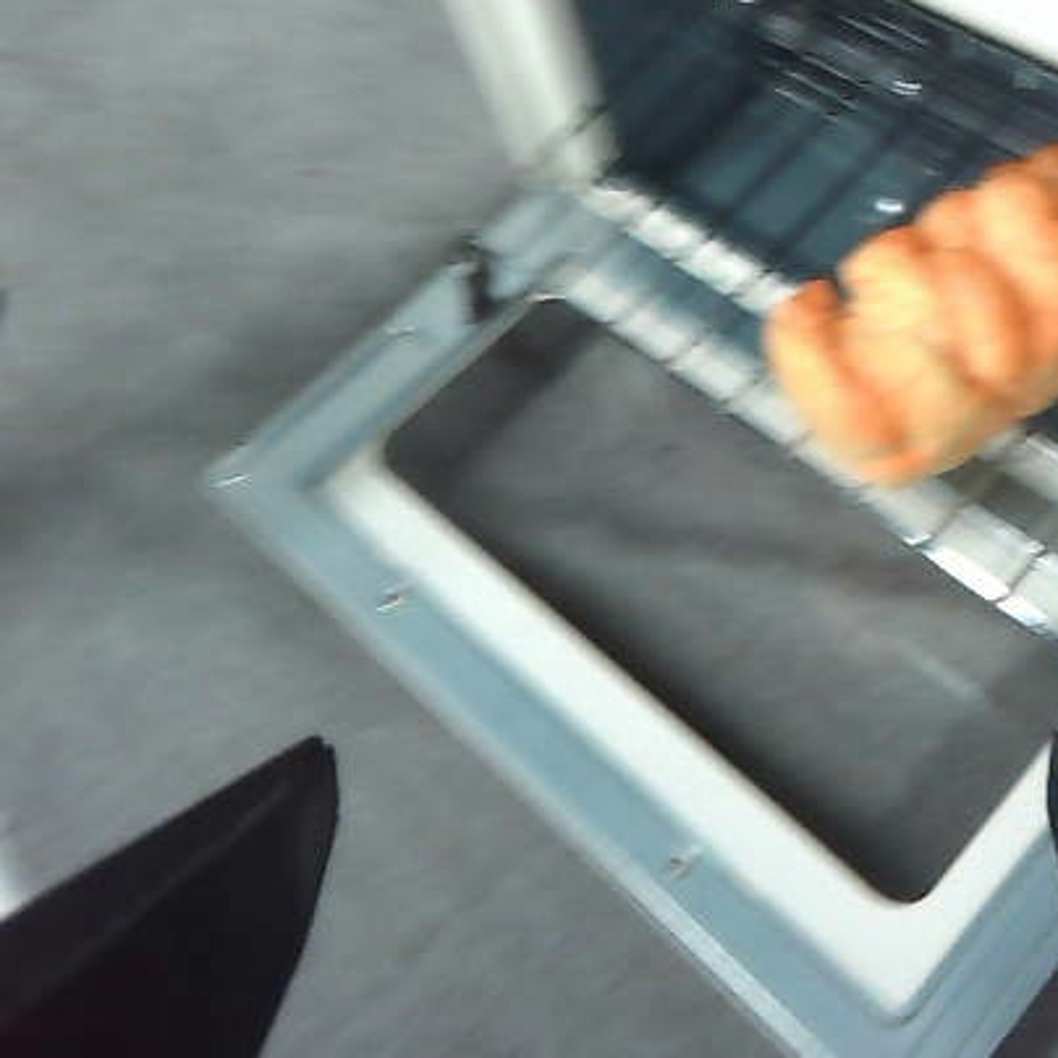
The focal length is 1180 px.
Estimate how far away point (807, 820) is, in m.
0.352
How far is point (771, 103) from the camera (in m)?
0.456
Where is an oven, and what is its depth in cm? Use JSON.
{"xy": [779, 682], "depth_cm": 37.3}
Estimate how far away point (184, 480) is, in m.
0.442
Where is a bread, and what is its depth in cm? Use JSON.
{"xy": [980, 307], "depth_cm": 28.6}
